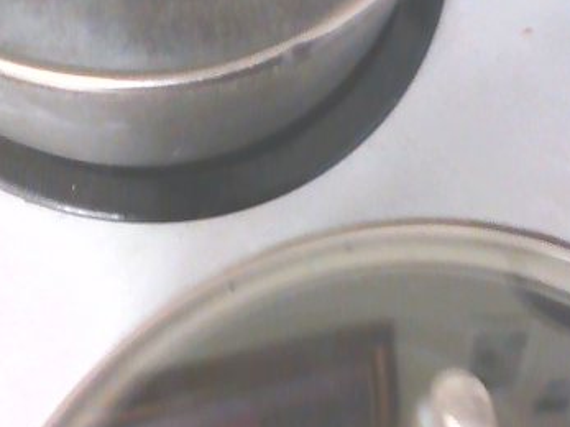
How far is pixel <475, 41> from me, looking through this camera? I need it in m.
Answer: Its depth is about 0.310 m.
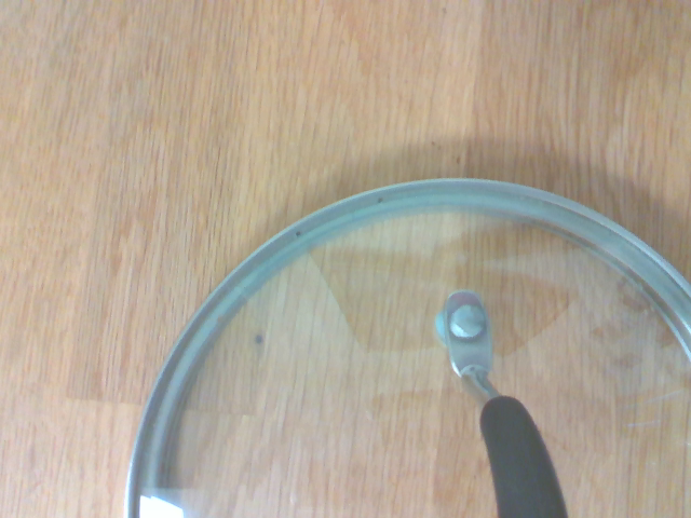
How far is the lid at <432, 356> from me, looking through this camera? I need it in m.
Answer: Its depth is about 0.180 m.
